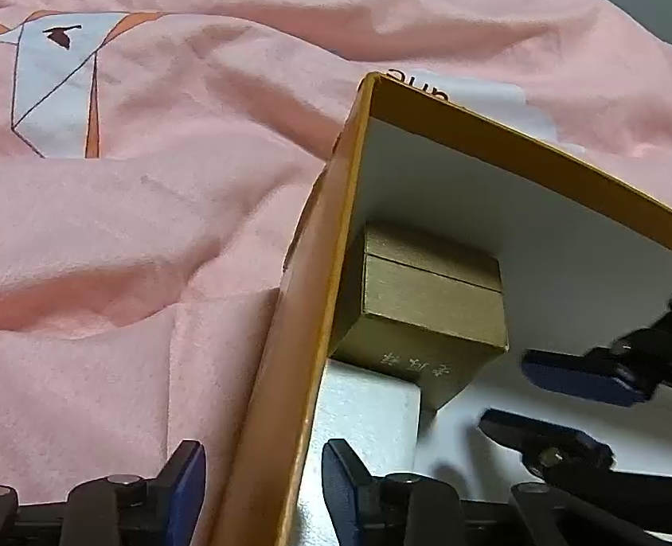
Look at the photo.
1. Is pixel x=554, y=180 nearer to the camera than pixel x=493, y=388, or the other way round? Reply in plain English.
Pixel x=554, y=180 sits closer.
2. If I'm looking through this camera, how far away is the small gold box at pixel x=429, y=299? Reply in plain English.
Looks like 8.6 in.
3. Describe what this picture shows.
An open box with an orange-brown edge sits on wrinkled pink fabric, holding a small gold box and a white object, with dark gripper fingers at the edges of the view.
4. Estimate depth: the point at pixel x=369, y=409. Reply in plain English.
Close to 8.5 in.
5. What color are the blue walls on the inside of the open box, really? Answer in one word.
White
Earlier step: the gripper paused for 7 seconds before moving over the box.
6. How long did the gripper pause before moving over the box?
7 seconds
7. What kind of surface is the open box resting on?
Wrinkled printed fabric
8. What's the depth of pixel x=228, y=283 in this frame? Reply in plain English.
About 9.7 in from the camera.
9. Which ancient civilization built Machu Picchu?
Machu Picchu was built by the Inca in the 15th century.
